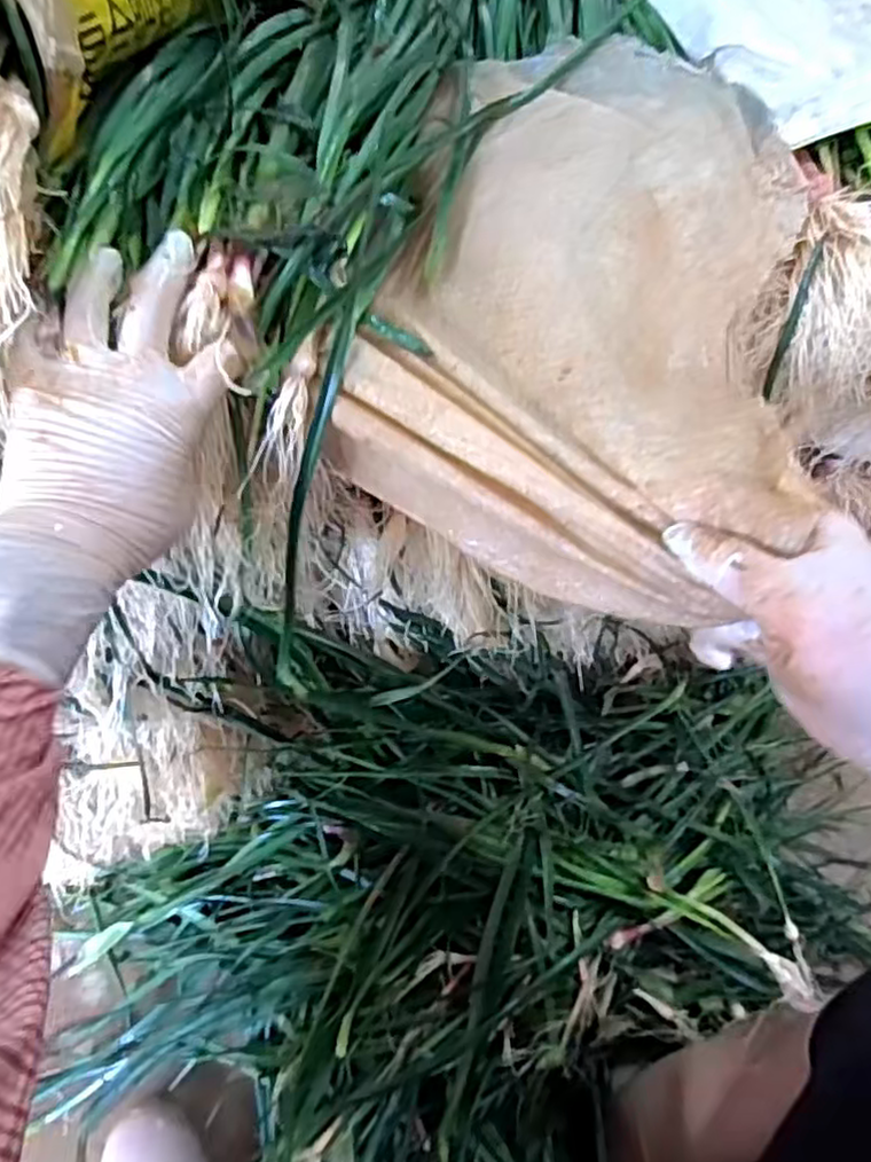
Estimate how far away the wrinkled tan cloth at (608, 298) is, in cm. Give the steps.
Endpoints: (619, 37), (619, 618)
Actual size: about 32.5 cm
Apparent size = 618 - 37 = 581 px
Focal length: about 760 px
Distance = focal length * actual size / apparent size = 760 * 32.5 / 581 = 42.5 cm
